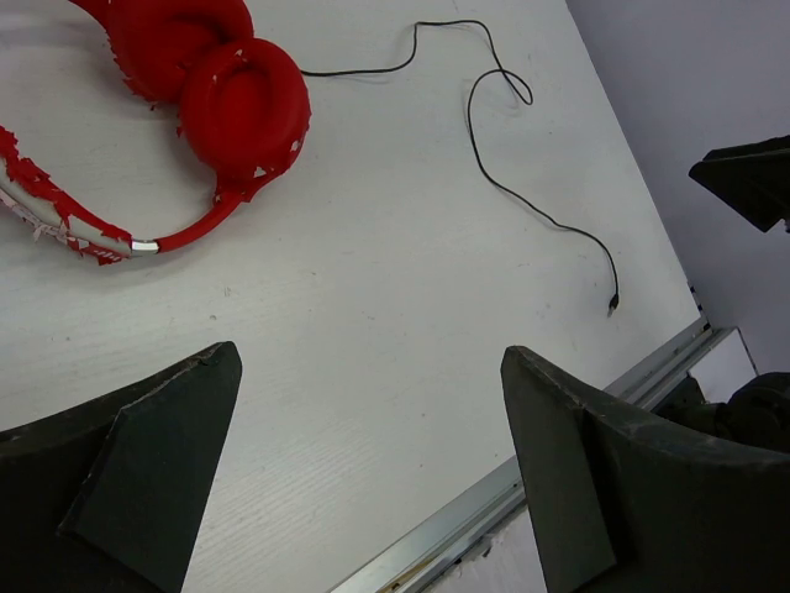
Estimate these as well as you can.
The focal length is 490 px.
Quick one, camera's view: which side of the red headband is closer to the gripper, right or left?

Right.

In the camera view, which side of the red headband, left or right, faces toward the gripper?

Right.

